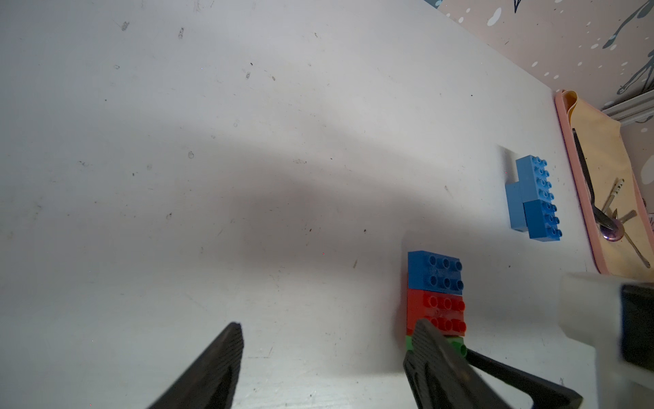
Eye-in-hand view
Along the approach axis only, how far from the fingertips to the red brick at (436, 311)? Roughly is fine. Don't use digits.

seventy-five millimetres

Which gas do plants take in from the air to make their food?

Plants take in carbon dioxide to make their food.

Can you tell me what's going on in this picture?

A dark two-fingered gripper reaches over a scuffed pale tabletop with some colorful toy bricks on it, and a pink-edged tan item lies off to the right.

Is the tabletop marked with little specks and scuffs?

Yes, it is.

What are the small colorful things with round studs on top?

Toy building bricks

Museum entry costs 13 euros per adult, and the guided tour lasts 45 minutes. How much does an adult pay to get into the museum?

An adult pays 13 euros to get in.

